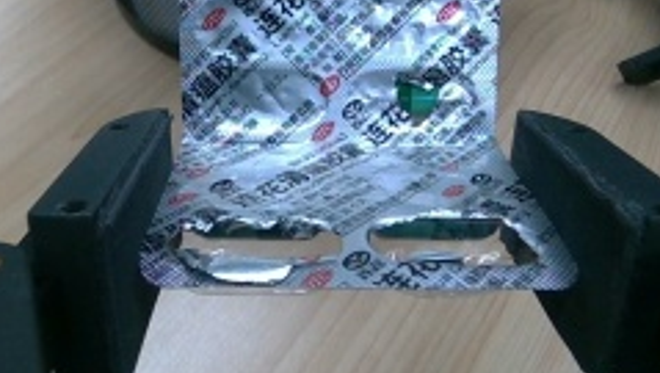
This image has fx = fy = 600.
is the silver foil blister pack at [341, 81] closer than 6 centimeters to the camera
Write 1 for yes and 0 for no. 0
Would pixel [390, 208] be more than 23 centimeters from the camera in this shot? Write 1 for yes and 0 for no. 0
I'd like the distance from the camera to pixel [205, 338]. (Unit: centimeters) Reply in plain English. The distance from the camera to pixel [205, 338] is 27.6 centimeters.
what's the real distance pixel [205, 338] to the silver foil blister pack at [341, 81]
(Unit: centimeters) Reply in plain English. From pixel [205, 338] to the silver foil blister pack at [341, 81] it is 18.4 centimeters.
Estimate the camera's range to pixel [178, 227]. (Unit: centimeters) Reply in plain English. Pixel [178, 227] appears at a camera distance of 9.2 centimeters.
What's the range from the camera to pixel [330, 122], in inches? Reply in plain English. From the lens, pixel [330, 122] is about 5.1 inches away.
